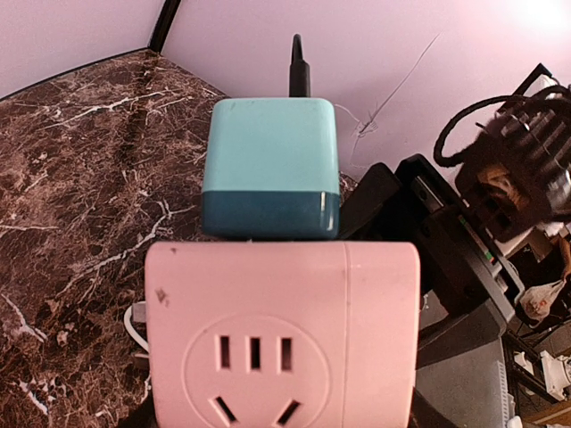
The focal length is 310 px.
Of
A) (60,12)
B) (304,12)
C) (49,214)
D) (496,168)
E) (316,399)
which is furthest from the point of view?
(304,12)

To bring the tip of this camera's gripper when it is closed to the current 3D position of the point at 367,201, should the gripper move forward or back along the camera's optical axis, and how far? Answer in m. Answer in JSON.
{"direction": "forward", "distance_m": 0.056}

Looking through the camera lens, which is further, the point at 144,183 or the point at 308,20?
the point at 308,20

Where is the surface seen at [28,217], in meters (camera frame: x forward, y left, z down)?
(0.282, 0.297, 0.002)

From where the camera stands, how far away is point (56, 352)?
22.1 cm

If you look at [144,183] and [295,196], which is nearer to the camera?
[295,196]

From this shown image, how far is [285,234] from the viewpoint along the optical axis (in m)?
0.085

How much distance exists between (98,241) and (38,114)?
26.5cm

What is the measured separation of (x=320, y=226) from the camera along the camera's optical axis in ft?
0.275

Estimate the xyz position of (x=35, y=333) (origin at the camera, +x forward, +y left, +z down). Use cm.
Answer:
(21.9, 23.8, 11.5)

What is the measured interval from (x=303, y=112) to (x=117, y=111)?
50.0cm

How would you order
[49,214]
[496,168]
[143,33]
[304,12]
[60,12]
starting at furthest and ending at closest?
1. [143,33]
2. [304,12]
3. [60,12]
4. [49,214]
5. [496,168]

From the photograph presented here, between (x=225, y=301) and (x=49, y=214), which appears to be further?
(x=49, y=214)

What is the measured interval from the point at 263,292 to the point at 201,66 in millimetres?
830

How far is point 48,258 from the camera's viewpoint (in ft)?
0.890

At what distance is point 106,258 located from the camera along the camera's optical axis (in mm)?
312

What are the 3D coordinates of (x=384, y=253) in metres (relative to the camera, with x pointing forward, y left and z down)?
(0.060, -0.022, 0.008)

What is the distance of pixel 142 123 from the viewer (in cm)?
48.0

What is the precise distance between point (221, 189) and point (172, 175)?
1.279 ft

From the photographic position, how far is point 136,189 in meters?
0.393

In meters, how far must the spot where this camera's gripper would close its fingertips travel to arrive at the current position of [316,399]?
0.040

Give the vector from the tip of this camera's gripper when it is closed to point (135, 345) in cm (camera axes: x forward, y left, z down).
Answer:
(17.8, 14.8, 7.9)

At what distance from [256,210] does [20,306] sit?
30.5cm

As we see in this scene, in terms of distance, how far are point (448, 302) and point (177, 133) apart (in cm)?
49.4

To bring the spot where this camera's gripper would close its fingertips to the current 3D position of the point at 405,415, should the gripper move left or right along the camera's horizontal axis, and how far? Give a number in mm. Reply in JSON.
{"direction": "right", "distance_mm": 27}

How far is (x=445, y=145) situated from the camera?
669mm

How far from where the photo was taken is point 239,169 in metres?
0.087
